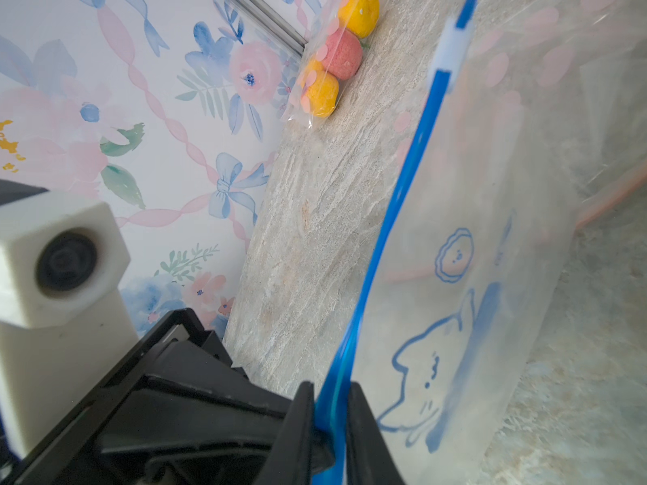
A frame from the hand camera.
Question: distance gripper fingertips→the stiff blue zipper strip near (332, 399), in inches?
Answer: Roughly 0.1 in

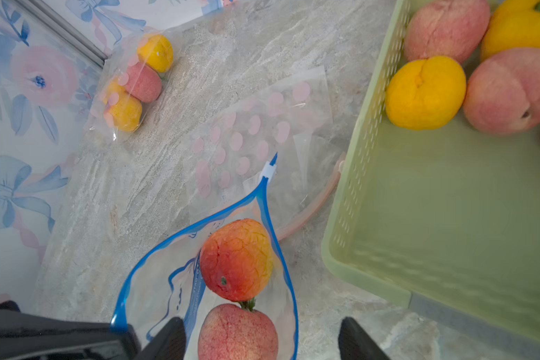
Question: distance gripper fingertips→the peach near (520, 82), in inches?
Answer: Roughly 10.7 in

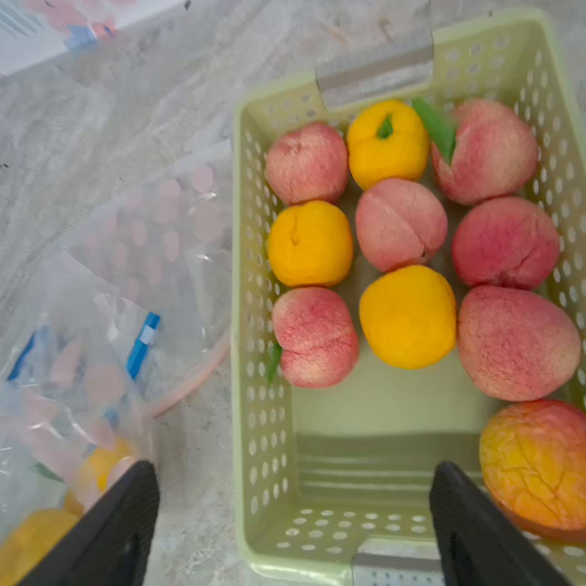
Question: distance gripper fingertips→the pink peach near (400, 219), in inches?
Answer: Roughly 7.6 in

